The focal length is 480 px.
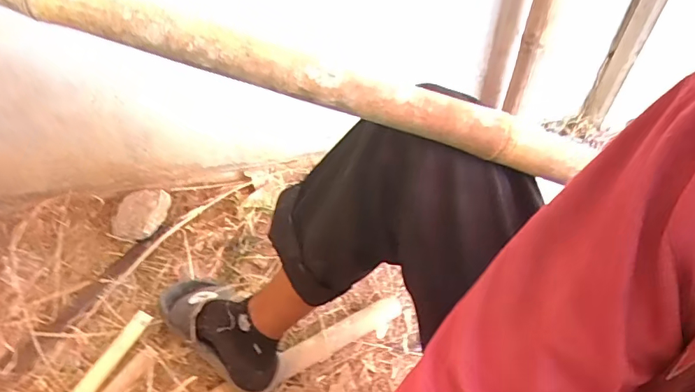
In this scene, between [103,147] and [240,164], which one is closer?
[103,147]

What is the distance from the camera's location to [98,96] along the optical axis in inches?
30.67

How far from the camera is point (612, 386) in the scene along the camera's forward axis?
24.6 cm

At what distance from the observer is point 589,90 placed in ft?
3.52

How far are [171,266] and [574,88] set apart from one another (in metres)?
0.90

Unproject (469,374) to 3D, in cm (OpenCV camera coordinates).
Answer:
(7.4, 10.8, 29.1)

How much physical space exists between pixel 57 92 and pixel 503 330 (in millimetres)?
758

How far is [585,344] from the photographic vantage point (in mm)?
249

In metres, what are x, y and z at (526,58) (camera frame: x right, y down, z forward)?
(0.331, -0.253, 0.885)

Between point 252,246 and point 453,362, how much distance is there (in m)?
0.62

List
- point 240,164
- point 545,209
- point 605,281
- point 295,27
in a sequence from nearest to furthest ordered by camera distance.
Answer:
point 605,281 → point 545,209 → point 295,27 → point 240,164

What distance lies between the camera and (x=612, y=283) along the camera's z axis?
23.7 centimetres

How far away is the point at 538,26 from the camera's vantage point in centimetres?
82.7

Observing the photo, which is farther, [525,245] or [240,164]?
[240,164]

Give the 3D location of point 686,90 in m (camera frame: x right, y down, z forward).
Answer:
(0.157, -0.049, 0.222)

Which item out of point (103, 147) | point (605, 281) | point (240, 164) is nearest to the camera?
point (605, 281)

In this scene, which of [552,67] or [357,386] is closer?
[357,386]

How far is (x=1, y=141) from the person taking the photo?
79.6cm

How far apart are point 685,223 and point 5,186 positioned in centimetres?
100.3

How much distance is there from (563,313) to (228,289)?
0.65 meters

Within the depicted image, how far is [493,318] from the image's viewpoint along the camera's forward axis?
287 mm

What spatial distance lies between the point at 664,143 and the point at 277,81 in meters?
0.26

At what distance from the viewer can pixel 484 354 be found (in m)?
0.29
